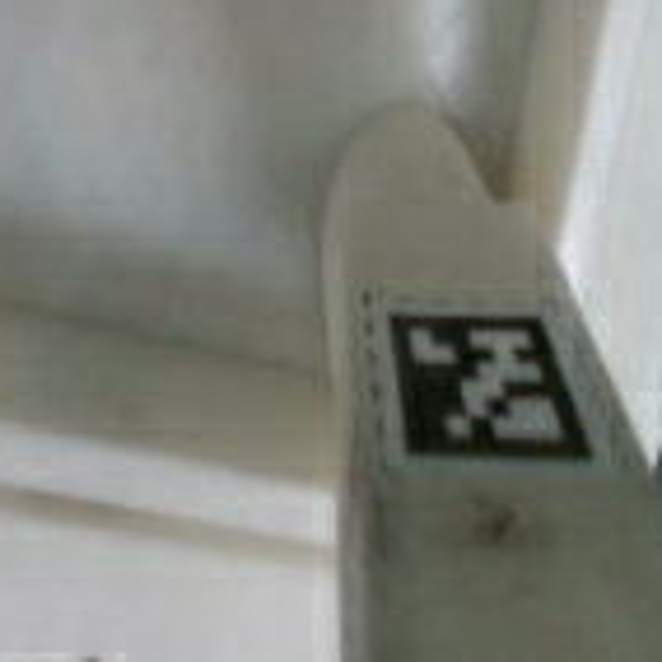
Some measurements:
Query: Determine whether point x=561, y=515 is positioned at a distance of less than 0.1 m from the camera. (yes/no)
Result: yes
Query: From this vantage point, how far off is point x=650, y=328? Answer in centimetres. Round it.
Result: 13 cm
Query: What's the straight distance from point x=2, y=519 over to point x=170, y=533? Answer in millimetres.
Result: 28 mm
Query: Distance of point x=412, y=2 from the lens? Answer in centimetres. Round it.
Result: 14 cm
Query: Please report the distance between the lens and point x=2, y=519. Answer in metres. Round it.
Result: 0.13 m
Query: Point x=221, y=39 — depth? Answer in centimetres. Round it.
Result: 13 cm
